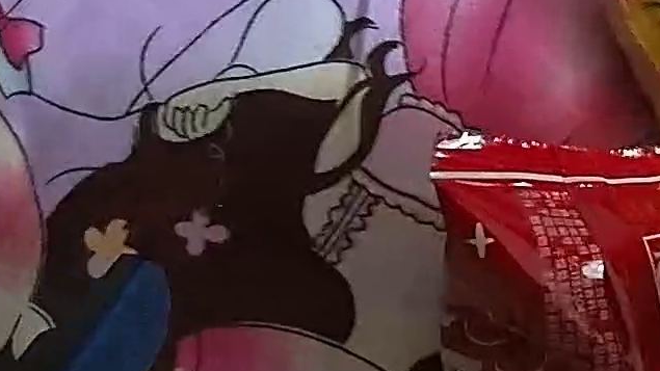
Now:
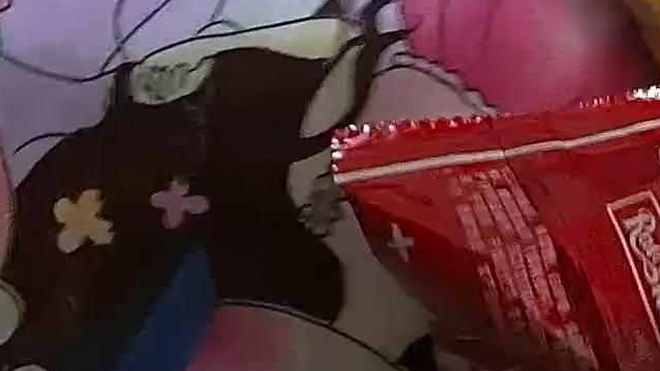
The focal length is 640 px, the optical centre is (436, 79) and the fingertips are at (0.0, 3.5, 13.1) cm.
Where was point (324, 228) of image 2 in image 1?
[336, 255]
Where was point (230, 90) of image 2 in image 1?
[247, 129]
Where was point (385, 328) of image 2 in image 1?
[395, 347]
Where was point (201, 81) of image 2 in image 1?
[221, 121]
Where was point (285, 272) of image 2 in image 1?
[299, 296]
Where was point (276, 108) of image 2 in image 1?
[291, 146]
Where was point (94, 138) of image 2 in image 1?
[120, 173]
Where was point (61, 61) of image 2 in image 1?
[90, 101]
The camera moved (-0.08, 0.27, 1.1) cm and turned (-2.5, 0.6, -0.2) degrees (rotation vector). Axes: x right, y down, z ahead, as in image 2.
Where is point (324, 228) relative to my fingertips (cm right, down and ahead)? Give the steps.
Same point in image 1: (336, 255)
Lens distortion: small
With the camera's turn undone = (336, 255) rotated by (2.5, -0.6, 0.2) degrees = (330, 225)
Parallax in x = 330 - 324 = 6 px, too small to triangulate
Depth: about 12.5 cm
Right of the camera = (x - centre x) * depth / focal length = (324 - 436) * 12.5 / 640 = -2.2 cm
Down from the camera = (y - centre y) * depth / focal length = (228 - 79) * 12.5 / 640 = 2.9 cm
Offset = (right, down, depth) - fingertips = (-2.2, 2.9, 12.5) - (0.0, 3.5, 13.1) = (-2.2, -0.6, -0.6) cm
Between the fingers? maybe
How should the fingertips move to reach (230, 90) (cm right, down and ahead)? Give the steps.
Same point in image 1: (247, 129)
Lens distortion: too large to triangulate
Depth: about 12.8 cm
Right of the camera: about -4.3 cm
Down from the camera: about 0.2 cm
Offset = (right, down, depth) - fingertips = (-4.3, 0.2, 12.8) - (0.0, 3.5, 13.1) = (-4.3, -3.3, -0.3) cm
Between the fingers? no
